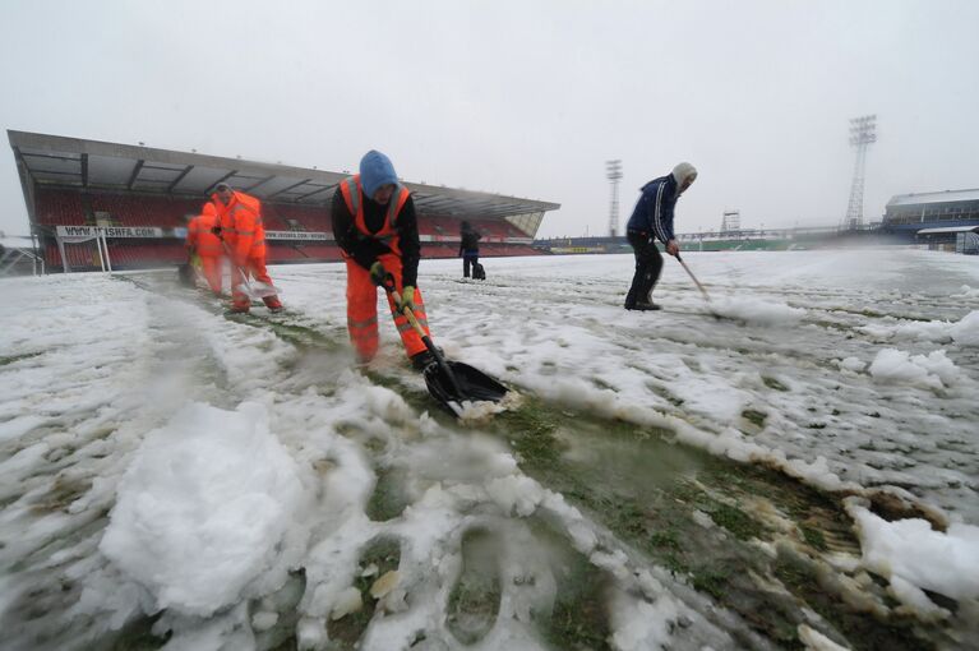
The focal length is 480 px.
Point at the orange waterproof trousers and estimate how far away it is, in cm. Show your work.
Pixel: (370, 310)
Edges: (350, 258), (409, 356)
Size in pixels = sqrt((409 - 350)^2 + (356 - 258)^2) = 114 px
Actual size: about 91.4 cm
Depth = focal length * actual size / size in pixels = 480 * 91.4 / 114 = 384.8 cm
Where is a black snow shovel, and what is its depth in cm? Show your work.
Pixel: (449, 372)
Edges: (382, 285), (476, 401)
Size in pixels = sqrt((476 - 382)^2 + (401 - 285)^2) = 149 px
Actual size: about 90.7 cm
Depth = focal length * actual size / size in pixels = 480 * 90.7 / 149 = 292.2 cm
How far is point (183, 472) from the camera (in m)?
1.84
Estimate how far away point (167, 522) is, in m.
1.71
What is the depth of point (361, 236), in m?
3.73
